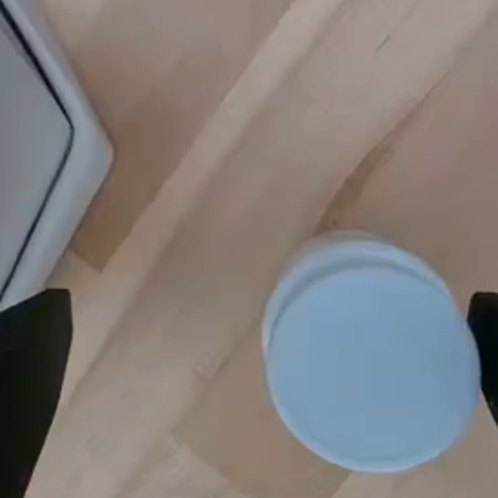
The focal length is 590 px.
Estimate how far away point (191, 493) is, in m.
0.18
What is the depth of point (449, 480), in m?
0.17
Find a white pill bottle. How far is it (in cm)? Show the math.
Position in the image: (369, 349)
Endpoints: (369, 237), (369, 471)
Apparent size = 471 - 237 = 234 px
True size ≈ 4.1 cm
Depth = focal length * true size / apparent size = 590 * 4.1 / 234 = 10.3 cm
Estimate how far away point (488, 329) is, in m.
0.10
